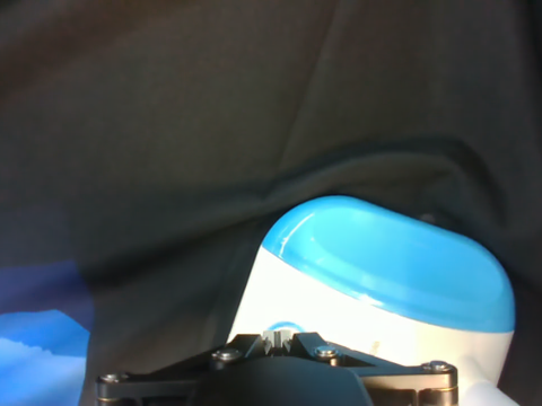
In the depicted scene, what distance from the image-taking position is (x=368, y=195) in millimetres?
294

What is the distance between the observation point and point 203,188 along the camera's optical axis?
0.949 ft

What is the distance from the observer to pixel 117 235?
286 millimetres

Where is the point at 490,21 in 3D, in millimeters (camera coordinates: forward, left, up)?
(292, -127, 105)

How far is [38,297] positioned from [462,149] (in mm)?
252

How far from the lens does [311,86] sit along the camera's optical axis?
294 mm

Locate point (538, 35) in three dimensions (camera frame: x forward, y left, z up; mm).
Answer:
(299, -159, 100)

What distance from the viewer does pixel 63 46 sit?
280 millimetres

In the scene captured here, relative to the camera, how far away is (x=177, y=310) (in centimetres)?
29.0

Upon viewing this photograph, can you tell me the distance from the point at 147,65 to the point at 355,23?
12.1 centimetres

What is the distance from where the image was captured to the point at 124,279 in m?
0.29

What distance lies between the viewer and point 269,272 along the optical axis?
27.6 cm

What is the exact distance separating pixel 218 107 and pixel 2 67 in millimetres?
115

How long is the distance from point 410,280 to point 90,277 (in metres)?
0.18

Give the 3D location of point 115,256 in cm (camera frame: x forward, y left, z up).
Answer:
(28.6, 8.6, -3.0)

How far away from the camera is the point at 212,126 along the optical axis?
0.29 metres

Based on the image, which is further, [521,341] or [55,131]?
[521,341]

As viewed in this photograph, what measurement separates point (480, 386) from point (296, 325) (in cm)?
9.8

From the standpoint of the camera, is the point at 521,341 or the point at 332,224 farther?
the point at 521,341

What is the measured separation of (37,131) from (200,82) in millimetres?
91
